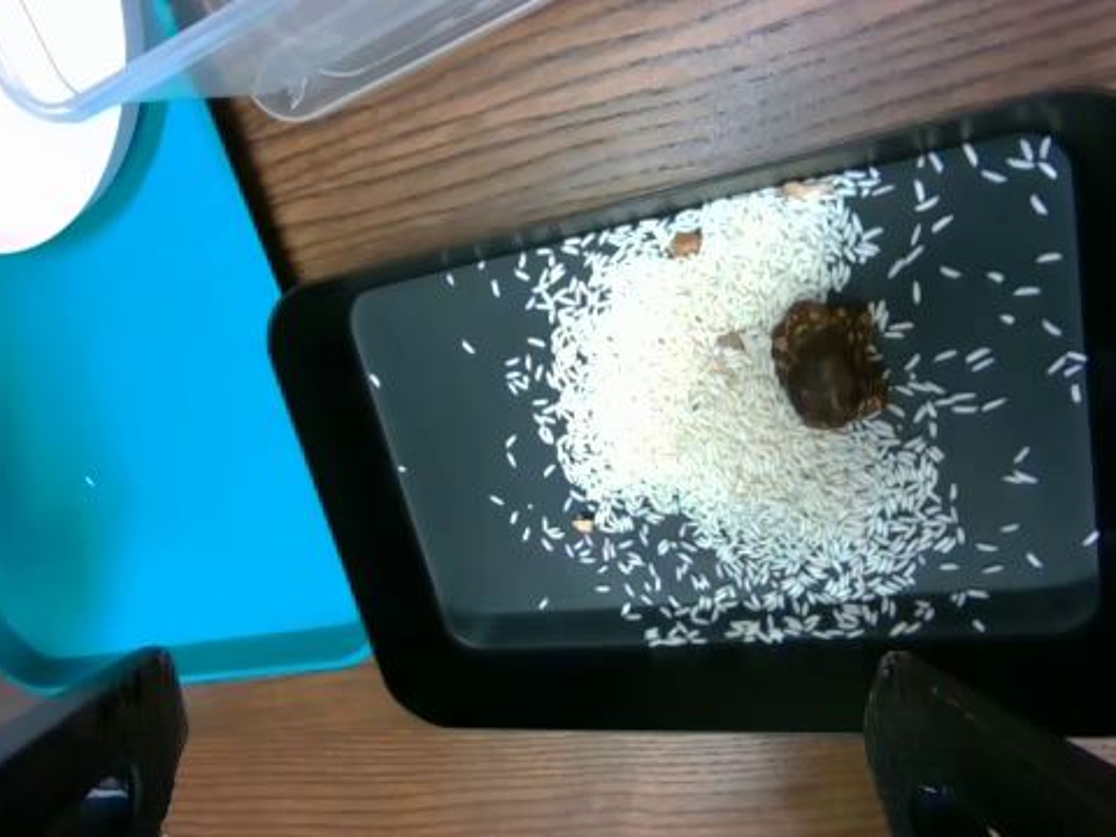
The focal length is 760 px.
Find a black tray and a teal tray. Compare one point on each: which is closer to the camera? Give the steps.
Black tray: pixel (1082, 654), depth ≈ 24.6 cm
Teal tray: pixel (49, 373), depth ≈ 37.1 cm
Compare the depths: 24.6 < 37.1
Answer: black tray
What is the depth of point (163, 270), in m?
0.329
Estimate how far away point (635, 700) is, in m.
0.294
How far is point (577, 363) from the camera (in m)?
0.279
